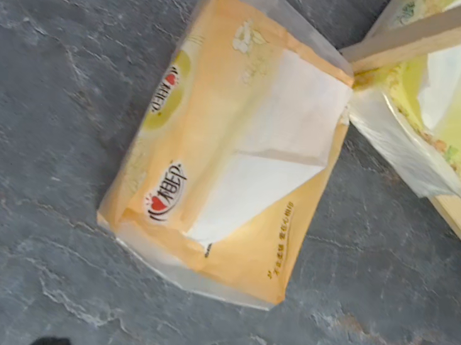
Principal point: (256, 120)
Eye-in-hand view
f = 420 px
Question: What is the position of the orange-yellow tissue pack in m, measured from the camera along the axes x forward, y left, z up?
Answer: (0.210, 0.024, -0.035)

